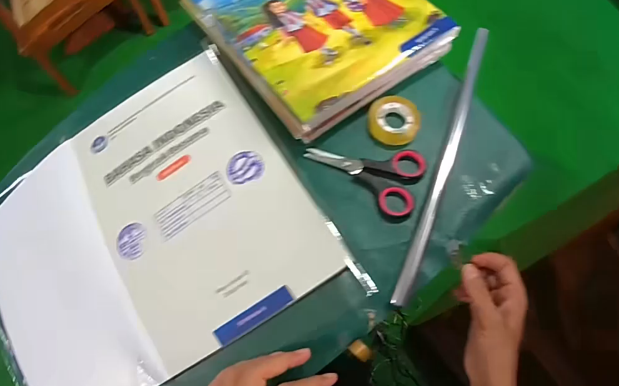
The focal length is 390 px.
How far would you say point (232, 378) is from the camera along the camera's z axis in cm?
25.8

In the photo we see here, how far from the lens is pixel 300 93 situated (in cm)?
35.2

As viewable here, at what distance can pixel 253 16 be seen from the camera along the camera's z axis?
0.398 meters

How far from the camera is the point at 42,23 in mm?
959

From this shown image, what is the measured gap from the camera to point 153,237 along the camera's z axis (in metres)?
0.346

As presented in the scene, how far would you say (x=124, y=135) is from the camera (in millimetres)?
387

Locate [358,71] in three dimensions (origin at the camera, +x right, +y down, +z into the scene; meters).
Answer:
(0.046, -0.118, 0.357)

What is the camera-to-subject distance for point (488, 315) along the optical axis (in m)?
0.296

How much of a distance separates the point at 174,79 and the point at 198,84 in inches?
1.37

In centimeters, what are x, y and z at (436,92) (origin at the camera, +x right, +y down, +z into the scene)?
(13.5, -11.0, 39.0)

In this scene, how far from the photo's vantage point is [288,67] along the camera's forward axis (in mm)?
366

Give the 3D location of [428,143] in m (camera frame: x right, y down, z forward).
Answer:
(0.117, -0.050, 0.364)

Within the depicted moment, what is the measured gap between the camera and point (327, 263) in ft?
1.096
